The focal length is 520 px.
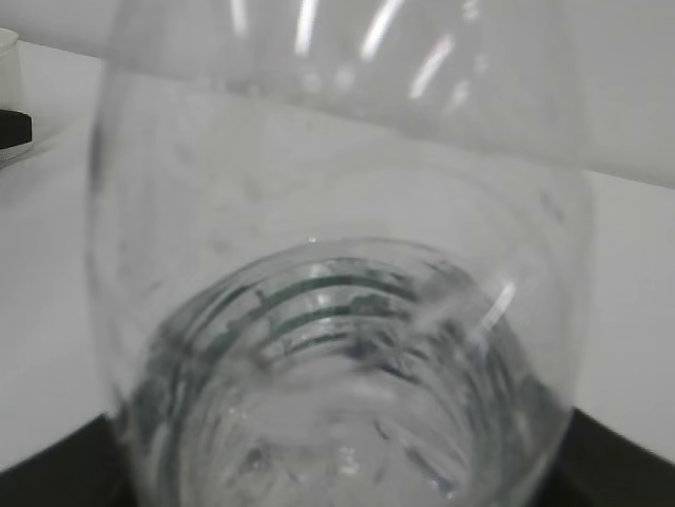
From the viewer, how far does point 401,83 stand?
16.47 inches

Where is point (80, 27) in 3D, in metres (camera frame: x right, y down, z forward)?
(-0.290, -0.231, 0.584)

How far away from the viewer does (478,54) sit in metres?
0.40

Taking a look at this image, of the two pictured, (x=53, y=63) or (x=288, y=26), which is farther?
(x=53, y=63)

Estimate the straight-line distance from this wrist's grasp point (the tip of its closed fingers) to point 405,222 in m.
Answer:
0.24

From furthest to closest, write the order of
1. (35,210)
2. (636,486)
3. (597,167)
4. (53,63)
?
(53,63)
(597,167)
(35,210)
(636,486)

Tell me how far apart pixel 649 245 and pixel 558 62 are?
154mm

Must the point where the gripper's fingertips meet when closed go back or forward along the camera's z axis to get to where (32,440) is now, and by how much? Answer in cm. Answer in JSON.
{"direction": "forward", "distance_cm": 11.3}

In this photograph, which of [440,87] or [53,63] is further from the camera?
[53,63]

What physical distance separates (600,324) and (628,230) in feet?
0.36

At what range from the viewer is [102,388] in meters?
0.26

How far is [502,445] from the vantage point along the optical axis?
87mm

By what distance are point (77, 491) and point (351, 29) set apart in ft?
1.31

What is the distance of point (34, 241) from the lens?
1.124 ft

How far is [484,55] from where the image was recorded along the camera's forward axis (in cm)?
40.1

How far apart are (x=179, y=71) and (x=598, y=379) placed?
0.39 m

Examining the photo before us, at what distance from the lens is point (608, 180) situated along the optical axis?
1.430 ft

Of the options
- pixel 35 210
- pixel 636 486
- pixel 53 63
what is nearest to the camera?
pixel 636 486

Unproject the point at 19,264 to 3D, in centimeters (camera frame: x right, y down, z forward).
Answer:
(-19.9, 1.9, 32.5)

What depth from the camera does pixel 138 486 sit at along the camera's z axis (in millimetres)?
66

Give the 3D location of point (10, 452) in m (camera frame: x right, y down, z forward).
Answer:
(-0.145, 0.096, 0.229)

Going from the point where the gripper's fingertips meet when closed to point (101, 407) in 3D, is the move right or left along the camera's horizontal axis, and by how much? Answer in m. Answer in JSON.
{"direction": "left", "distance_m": 0.113}

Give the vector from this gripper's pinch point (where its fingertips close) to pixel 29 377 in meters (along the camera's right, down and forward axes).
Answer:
(-0.154, 0.046, 0.139)

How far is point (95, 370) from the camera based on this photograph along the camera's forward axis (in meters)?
0.27

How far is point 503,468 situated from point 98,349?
245 millimetres

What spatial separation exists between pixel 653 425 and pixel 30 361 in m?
0.31
